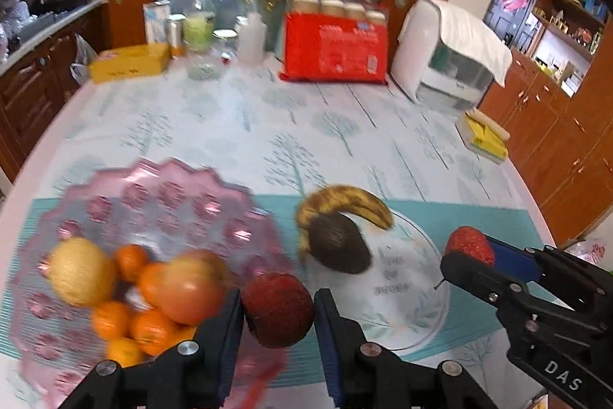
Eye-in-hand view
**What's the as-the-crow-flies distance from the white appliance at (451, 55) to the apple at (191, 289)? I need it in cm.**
About 72.3 cm

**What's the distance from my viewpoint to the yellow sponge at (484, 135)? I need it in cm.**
About 49.7 cm

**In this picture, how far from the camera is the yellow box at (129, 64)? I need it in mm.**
About 468 mm

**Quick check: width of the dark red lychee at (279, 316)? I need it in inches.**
About 1.1 in

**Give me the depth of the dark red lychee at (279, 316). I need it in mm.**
About 103 mm

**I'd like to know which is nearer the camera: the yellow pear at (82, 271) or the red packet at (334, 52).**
The yellow pear

